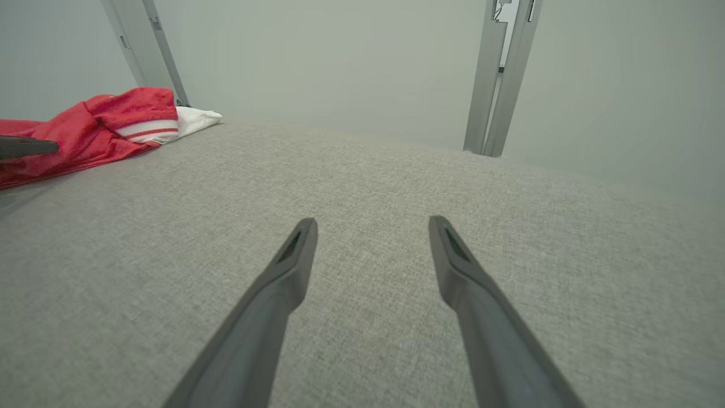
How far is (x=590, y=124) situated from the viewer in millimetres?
444

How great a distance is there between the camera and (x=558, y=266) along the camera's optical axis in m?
0.144

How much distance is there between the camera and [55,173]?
0.257 m

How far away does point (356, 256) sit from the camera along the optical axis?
0.152 meters

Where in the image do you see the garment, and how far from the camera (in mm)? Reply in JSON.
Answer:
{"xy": [97, 124], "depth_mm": 282}

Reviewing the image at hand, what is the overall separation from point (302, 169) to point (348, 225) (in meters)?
0.088

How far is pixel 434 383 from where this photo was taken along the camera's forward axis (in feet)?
0.331

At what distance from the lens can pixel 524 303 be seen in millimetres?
126

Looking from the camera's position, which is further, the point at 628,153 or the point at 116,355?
the point at 628,153

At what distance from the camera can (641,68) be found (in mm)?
378

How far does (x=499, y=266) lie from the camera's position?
144 mm

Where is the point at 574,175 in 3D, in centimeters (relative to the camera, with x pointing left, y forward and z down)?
(-17.7, 23.0, -2.2)

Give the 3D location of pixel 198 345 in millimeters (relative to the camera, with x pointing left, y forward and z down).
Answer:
(69, 116, 60)

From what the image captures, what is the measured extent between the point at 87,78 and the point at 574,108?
3.934 feet

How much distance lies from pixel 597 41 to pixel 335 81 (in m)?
0.477

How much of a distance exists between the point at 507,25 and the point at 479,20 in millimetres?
44

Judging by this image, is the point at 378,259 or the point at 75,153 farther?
the point at 75,153

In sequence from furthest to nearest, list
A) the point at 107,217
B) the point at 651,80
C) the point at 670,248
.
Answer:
the point at 651,80 → the point at 107,217 → the point at 670,248
